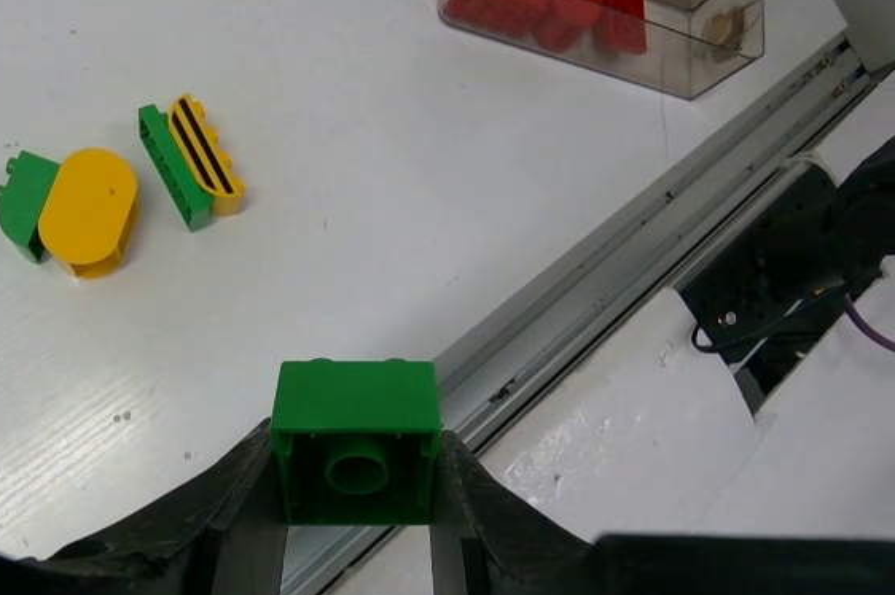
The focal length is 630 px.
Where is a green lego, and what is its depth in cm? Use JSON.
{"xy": [355, 425], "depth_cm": 12.6}
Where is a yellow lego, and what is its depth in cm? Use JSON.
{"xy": [196, 139], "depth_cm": 33.9}
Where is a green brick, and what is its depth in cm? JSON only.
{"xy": [191, 202], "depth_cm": 33.5}
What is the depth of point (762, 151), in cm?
53.8
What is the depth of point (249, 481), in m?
0.103
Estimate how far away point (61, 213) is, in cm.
31.2
